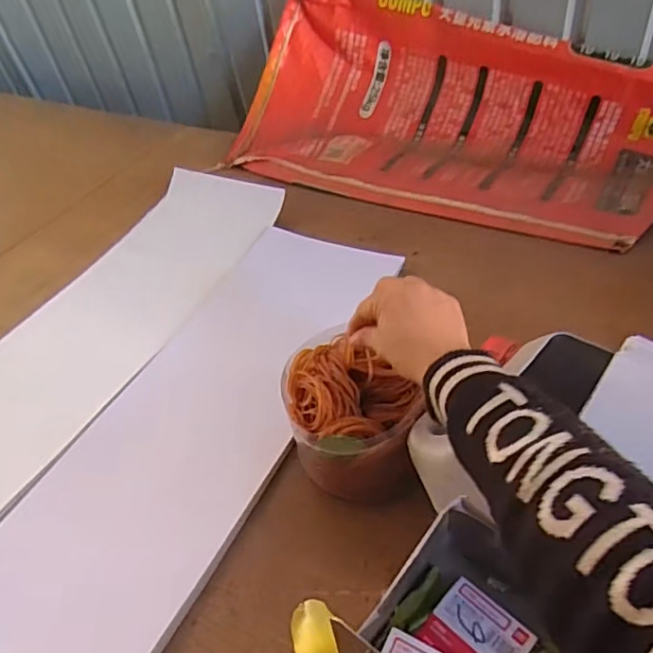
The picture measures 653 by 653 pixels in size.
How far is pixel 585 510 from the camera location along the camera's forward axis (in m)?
0.252

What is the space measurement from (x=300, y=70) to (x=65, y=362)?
0.657 m

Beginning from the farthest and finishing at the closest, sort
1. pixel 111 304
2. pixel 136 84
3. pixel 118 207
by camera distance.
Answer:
pixel 136 84 → pixel 118 207 → pixel 111 304

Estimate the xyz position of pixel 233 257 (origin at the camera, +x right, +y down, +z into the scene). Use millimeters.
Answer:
(-132, -97, 819)

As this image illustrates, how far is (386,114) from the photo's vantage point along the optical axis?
1.025 meters

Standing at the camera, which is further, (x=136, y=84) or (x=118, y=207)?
(x=136, y=84)

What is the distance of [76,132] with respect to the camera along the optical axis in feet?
4.119

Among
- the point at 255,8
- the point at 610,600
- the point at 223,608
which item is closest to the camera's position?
the point at 610,600

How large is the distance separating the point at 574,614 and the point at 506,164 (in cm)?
79.8

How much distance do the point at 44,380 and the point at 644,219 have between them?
817mm

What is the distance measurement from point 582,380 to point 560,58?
601 millimetres

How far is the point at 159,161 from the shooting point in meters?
1.067

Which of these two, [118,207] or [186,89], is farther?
[186,89]

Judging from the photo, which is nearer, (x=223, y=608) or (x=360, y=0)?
(x=223, y=608)

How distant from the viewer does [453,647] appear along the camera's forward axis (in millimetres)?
404

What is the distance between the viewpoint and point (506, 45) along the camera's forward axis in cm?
91.0

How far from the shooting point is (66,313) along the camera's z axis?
77.6cm

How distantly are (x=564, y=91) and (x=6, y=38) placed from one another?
4.544 ft

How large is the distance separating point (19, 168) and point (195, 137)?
35.9 centimetres

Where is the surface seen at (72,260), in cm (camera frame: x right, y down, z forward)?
(-38.3, -9.8, 87.8)

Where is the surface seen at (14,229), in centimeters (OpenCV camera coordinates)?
(-54.4, -16.8, 102.4)

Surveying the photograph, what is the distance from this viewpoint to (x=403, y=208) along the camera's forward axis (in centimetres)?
85.0

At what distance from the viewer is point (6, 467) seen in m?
0.705
